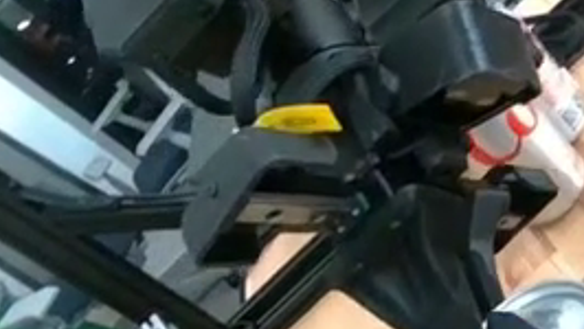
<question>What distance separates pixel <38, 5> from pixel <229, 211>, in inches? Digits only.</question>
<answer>145.8</answer>
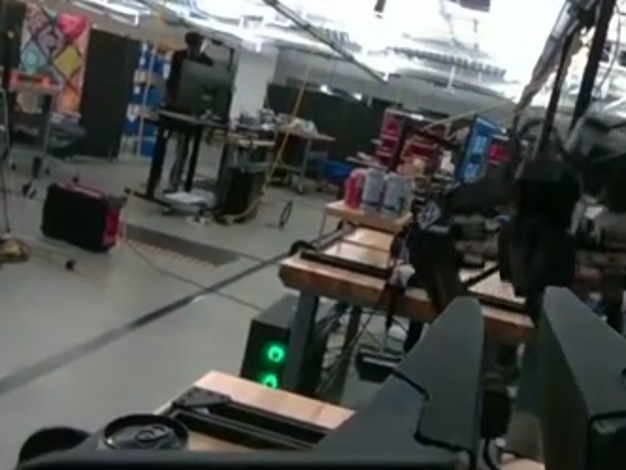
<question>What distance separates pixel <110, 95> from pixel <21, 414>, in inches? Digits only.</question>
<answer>155.2</answer>
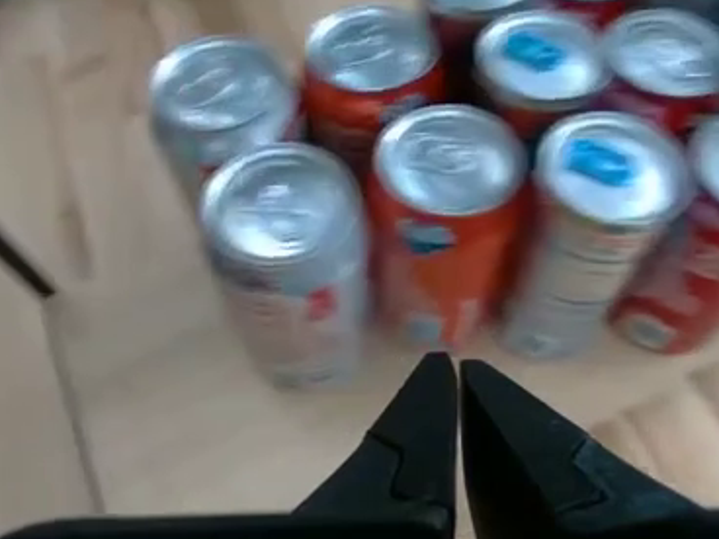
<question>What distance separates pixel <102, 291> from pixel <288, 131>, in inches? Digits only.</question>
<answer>6.3</answer>
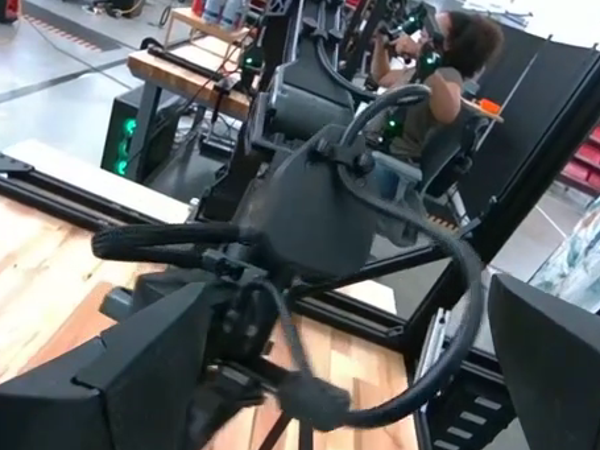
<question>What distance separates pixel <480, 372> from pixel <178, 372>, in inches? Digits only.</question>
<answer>29.5</answer>
